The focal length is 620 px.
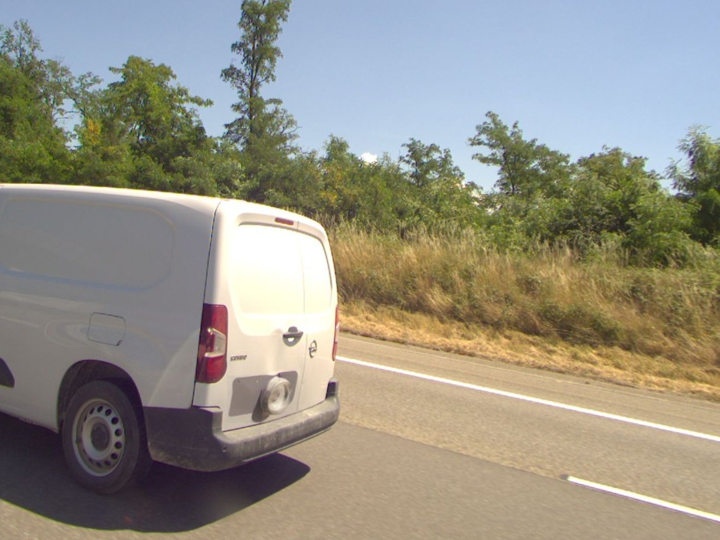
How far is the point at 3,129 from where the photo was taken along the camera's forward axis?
4014 cm

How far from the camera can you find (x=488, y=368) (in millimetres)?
12554

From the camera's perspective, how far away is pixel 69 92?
5875 cm

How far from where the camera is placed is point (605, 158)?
47.9m

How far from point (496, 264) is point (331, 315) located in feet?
47.7

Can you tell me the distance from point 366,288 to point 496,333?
12.6 metres

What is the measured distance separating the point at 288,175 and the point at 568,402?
66.4 feet

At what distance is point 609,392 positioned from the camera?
458 inches

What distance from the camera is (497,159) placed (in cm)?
4697

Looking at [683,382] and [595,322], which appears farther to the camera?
[595,322]

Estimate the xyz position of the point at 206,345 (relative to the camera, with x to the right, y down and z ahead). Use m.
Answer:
(-0.82, 0.39, 3.20)

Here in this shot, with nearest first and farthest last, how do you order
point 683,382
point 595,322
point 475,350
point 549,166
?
point 683,382 → point 475,350 → point 595,322 → point 549,166

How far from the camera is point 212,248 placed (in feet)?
11.0

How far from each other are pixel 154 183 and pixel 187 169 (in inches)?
88.0

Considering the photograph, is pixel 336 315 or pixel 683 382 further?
pixel 683 382

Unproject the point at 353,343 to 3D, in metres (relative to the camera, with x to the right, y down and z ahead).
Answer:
(-0.04, 0.33, 2.95)

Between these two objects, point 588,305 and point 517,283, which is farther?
point 517,283

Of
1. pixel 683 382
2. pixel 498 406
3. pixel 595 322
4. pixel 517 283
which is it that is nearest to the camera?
pixel 498 406

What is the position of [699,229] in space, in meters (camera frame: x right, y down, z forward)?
(10.84, -1.27, 21.68)

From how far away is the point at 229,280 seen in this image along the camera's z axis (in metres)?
3.28

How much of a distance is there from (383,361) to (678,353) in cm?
1290

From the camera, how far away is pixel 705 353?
45.2ft

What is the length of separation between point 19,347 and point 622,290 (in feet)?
47.9
